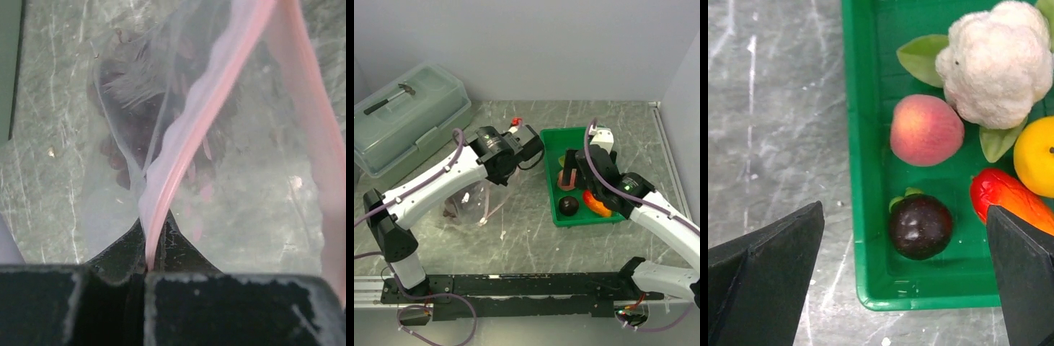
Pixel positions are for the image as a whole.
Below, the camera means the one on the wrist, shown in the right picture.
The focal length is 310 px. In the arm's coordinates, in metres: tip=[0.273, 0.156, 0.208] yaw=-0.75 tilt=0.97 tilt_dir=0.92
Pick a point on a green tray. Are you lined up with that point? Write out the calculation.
Green tray: pixel (858, 144)
Where the gripper would land if lowered straight down: (935, 206)
Gap right in the picture ≈ -0.070 m
Gap up in the picture ≈ 0.058 m
Picture right, in the arm's axes = (cos(yaw), sin(yaw)) = (cos(-0.75), sin(-0.75)) = (0.732, -0.682)
Picture up, in the arm's axes = (-sin(yaw), cos(yaw)) = (0.682, 0.732)
Move = gap right * picture right + gap up * picture up = -0.070 * (0.732, -0.682) + 0.058 * (0.682, 0.732) = (-0.012, 0.090) m
New position = tip + move = (0.273, 0.156) + (-0.012, 0.090) = (0.261, 0.246) m
Distance to move = sqrt((-0.012)^2 + 0.090^2) = 0.091 m
Lined up (within 0.02 m)? 0.091 >= 0.02, so no
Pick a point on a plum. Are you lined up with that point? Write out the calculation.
Plum: pixel (919, 225)
Where the gripper would land if lowered straight down: (935, 206)
Gap right in the picture ≈ -0.013 m
Gap up in the picture ≈ -0.018 m
Picture right, in the arm's axes = (cos(yaw), sin(yaw)) = (cos(-0.75), sin(-0.75)) = (0.732, -0.682)
Picture up, in the arm's axes = (-sin(yaw), cos(yaw)) = (0.682, 0.732)
Move = gap right * picture right + gap up * picture up = -0.013 * (0.732, -0.682) + (-0.018) * (0.682, 0.732) = (-0.022, -0.004) m
New position = tip + move = (0.273, 0.156) + (-0.022, -0.004) = (0.251, 0.152) m
Distance to move = sqrt((-0.022)^2 + (-0.004)^2) = 0.022 m
Lined up (within 0.02 m)? 0.022 >= 0.02, so no
